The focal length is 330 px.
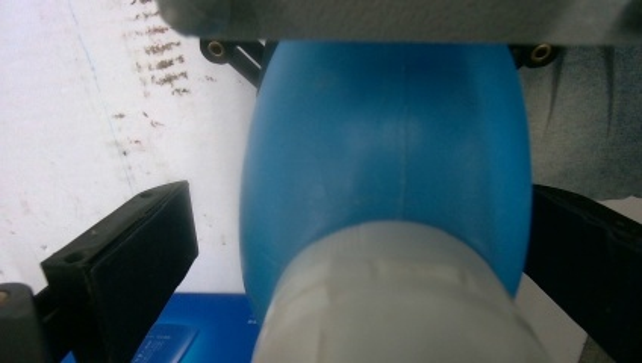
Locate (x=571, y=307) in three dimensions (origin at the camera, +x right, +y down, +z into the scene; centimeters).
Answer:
(5.8, 2.9, 7.6)

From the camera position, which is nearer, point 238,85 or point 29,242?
point 238,85

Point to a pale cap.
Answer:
(394,295)

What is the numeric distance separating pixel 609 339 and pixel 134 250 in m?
0.10

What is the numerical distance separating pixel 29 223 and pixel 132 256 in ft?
1.14

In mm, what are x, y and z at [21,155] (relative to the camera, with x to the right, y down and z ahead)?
(-266, -24, 290)

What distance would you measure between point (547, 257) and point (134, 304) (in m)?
0.10

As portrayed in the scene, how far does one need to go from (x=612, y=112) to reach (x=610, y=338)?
0.35 m

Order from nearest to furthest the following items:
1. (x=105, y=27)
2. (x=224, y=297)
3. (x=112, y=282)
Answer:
(x=112, y=282), (x=105, y=27), (x=224, y=297)

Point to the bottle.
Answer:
(386,152)

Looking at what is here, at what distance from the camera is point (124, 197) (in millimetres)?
296

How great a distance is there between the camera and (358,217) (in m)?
0.06

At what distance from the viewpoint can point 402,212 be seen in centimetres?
6.3

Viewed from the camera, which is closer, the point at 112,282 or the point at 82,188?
the point at 112,282

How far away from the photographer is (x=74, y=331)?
61 mm

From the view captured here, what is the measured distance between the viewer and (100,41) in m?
0.25

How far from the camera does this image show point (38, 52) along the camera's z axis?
0.26 metres

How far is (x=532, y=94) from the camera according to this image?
337 mm

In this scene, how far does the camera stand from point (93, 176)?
0.29 metres
